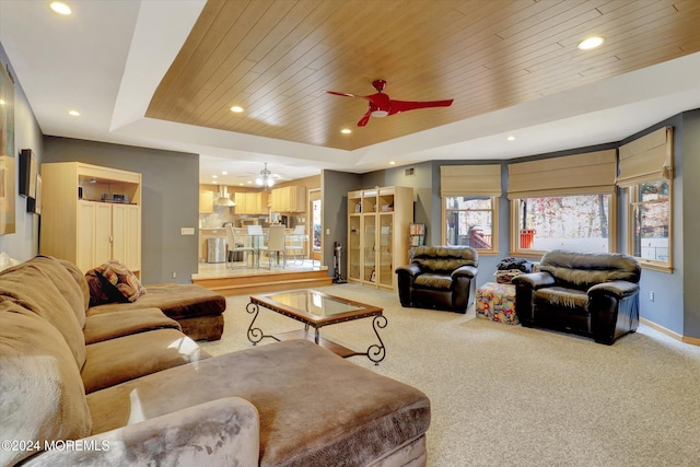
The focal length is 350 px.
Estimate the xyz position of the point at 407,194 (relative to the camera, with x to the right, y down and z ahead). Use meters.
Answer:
(1.15, -0.79, 6.98)

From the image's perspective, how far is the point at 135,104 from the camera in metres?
4.21

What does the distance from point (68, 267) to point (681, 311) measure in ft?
20.3

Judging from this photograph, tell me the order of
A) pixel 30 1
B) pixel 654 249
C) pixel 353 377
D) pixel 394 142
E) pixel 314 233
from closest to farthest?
pixel 353 377
pixel 30 1
pixel 654 249
pixel 394 142
pixel 314 233

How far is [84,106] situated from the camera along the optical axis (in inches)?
155

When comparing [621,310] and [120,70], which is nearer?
[120,70]

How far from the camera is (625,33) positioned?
2.63m

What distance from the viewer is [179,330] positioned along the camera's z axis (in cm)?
268

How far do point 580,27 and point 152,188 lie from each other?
6.14 m

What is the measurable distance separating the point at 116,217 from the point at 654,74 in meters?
6.73

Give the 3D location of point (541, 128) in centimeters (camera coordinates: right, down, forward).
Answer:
(248, -135, 452)

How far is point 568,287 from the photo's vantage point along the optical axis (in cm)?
452

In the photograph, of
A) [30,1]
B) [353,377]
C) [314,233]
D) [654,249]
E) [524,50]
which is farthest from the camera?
[314,233]

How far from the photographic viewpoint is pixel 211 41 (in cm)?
273

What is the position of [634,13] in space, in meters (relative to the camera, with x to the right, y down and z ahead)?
(1.93, -1.49, 2.37)

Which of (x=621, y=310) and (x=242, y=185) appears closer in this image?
(x=621, y=310)

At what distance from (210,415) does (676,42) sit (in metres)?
4.01

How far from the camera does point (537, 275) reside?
4.54m

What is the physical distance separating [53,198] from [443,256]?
5.61 meters

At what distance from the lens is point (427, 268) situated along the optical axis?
5758 mm

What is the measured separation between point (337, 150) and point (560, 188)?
401 cm

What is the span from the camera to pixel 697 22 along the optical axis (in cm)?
247

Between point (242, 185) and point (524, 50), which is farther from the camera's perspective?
point (242, 185)
